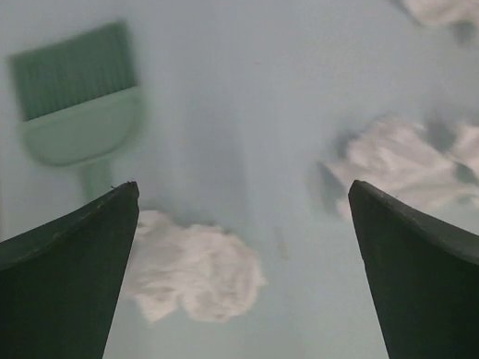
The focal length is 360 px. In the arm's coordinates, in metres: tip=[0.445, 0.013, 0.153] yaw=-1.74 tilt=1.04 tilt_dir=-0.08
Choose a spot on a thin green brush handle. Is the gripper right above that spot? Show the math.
Thin green brush handle: at (95, 174)
Where the gripper would land: (274, 189)
Offset right in the picture ≈ -0.152 m
Offset up in the picture ≈ 0.015 m
Picture right, in the arm's axes = (cos(yaw), sin(yaw)) = (cos(-1.74), sin(-1.74)) = (-0.168, -0.986)
Picture up, in the arm's axes = (-sin(yaw), cos(yaw)) = (0.986, -0.168)
Move = offset right × picture right + offset up × picture up = -0.152 × (-0.168, -0.986) + 0.015 × (0.986, -0.168) = (0.040, 0.147) m
New position = tip + move = (0.445, 0.013) + (0.040, 0.147) = (0.485, 0.160) m
Distance to move = √(0.040² + 0.147²) = 0.152 m
Lined up (within 0.02 m)? 0.152 ≥ 0.02, so no
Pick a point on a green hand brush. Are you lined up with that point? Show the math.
Green hand brush: at (77, 88)
Where the gripper would land: (274, 189)
Offset right in the picture ≈ -0.171 m
Offset up in the picture ≈ 0.091 m
Picture right, in the arm's axes = (cos(yaw), sin(yaw)) = (cos(-1.74), sin(-1.74)) = (-0.168, -0.986)
Picture up, in the arm's axes = (-sin(yaw), cos(yaw)) = (0.986, -0.168)
Move = offset right × picture right + offset up × picture up = -0.171 × (-0.168, -0.986) + 0.091 × (0.986, -0.168) = (0.118, 0.153) m
New position = tip + move = (0.445, 0.013) + (0.118, 0.153) = (0.563, 0.166) m
Distance to move = √(0.118² + 0.153²) = 0.193 m
Lined up (within 0.02 m)? 0.193 ≥ 0.02, so no
